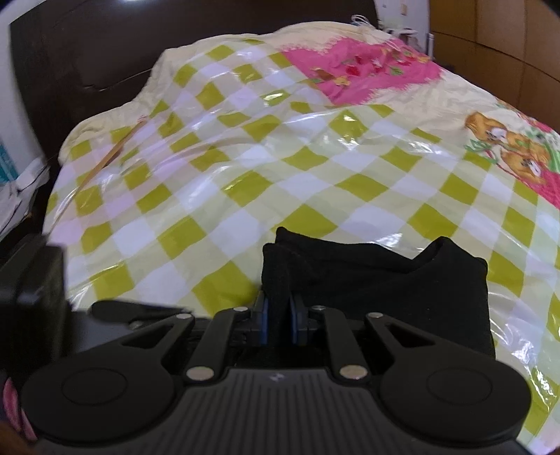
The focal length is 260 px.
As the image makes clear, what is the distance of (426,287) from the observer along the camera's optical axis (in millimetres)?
157

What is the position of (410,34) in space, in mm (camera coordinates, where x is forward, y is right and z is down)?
(1026, 787, -1174)

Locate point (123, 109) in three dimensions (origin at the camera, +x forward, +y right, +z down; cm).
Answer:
(57.1, -42.1, -34.9)

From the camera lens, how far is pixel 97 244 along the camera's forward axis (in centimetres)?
32.1

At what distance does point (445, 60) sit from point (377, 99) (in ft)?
5.896

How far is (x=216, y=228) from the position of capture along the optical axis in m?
0.316

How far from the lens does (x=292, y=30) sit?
2.063 feet

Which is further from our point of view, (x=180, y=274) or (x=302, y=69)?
(x=302, y=69)

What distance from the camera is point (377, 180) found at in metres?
0.344

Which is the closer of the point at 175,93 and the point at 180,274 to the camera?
the point at 180,274

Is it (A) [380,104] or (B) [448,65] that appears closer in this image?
(A) [380,104]

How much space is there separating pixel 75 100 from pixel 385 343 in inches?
33.78

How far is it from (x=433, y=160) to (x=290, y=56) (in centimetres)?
46.8

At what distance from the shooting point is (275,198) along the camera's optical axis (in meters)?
0.332

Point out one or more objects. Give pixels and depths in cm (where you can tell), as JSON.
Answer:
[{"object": "dark headboard", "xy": [88, 63], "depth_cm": 47.5}, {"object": "green-and-white checked plastic sheet", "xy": [245, 175], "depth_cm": 37.1}, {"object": "black pants", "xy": [378, 284]}]

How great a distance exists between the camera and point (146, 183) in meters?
0.412

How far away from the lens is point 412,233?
26.3 centimetres

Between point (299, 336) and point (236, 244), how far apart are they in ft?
0.691
